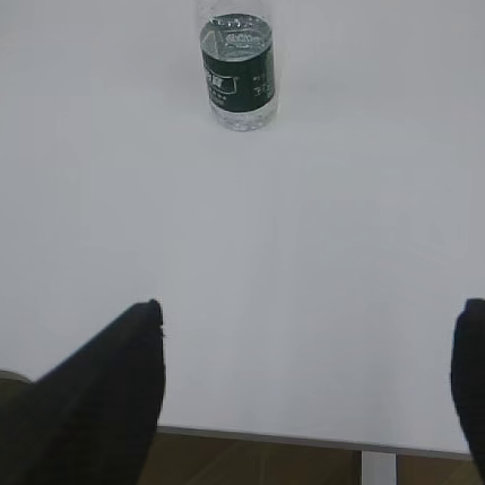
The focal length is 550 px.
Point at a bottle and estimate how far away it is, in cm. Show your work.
Location: (233, 5)
Opposite edges: (200, 42), (271, 38)
Size in the image = √((271 − 200)² + (42 − 38)²) = 71 px
Physical size ≈ 5.1 cm
Distance from the camera = focal length × physical size / size in the image = 550 × 5.1 / 71 = 39.5 cm
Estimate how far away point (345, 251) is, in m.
0.391
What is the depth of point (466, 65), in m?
0.512
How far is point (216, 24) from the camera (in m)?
0.384
